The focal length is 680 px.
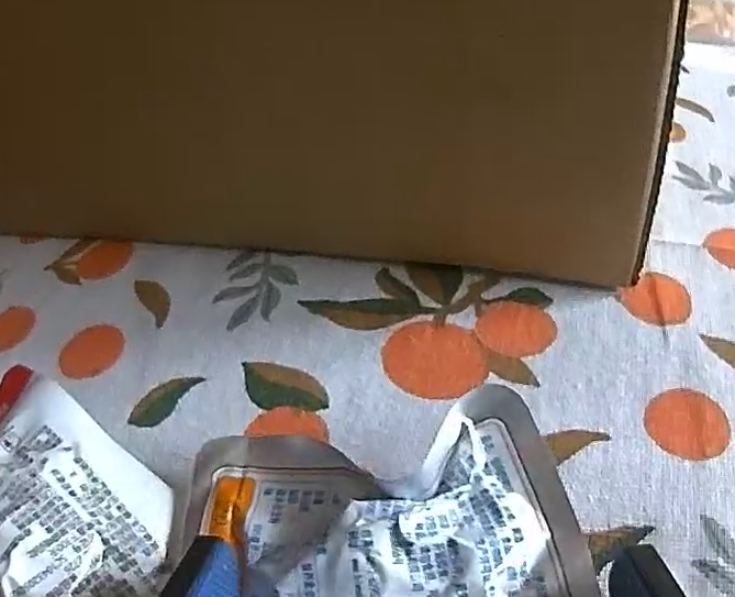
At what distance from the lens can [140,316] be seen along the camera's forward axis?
18.9 centimetres

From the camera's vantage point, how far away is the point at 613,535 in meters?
0.123

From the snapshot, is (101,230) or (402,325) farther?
(101,230)

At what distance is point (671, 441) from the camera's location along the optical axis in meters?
0.137

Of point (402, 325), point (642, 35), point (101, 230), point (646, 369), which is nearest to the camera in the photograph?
point (642, 35)

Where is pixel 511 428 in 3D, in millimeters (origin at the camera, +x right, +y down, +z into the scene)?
(27, 25, 125)

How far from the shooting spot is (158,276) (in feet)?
0.660

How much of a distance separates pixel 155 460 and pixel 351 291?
69mm

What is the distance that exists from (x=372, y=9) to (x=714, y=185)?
0.136 metres

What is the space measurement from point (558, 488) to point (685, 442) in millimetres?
42

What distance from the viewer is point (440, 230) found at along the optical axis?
6.92 inches

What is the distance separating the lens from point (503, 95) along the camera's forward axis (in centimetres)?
14.1

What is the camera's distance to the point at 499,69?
0.137m

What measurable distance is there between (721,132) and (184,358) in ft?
0.677

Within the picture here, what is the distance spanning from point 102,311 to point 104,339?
0.012 meters

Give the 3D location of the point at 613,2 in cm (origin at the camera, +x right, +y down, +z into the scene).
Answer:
(4.7, -6.0, 11.8)

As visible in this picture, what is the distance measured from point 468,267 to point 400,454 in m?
0.062

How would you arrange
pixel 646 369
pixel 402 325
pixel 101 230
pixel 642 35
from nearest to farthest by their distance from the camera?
pixel 642 35, pixel 646 369, pixel 402 325, pixel 101 230

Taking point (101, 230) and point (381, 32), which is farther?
point (101, 230)

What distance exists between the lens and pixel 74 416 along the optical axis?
148 mm

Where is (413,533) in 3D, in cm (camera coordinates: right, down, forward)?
(0.7, 3.8, 10.4)

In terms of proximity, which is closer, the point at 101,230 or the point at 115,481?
the point at 115,481

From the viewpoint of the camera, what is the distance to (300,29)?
143 mm
